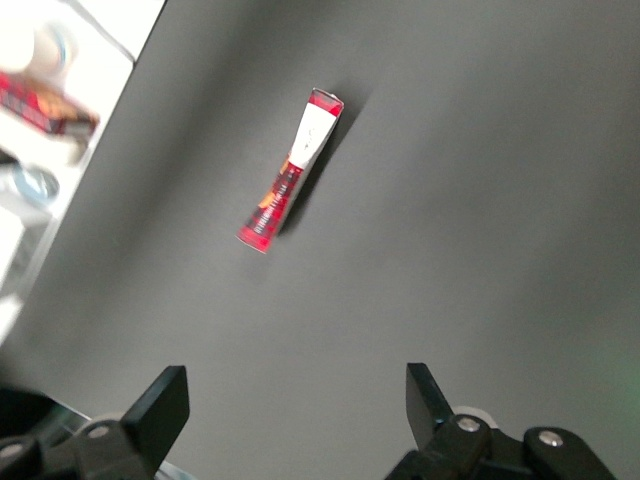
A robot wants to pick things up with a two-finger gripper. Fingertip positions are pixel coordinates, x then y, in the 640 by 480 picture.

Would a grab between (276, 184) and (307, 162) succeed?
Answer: No

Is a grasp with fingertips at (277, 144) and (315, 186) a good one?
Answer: Yes

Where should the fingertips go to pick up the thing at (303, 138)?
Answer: [[274, 164], [308, 183]]

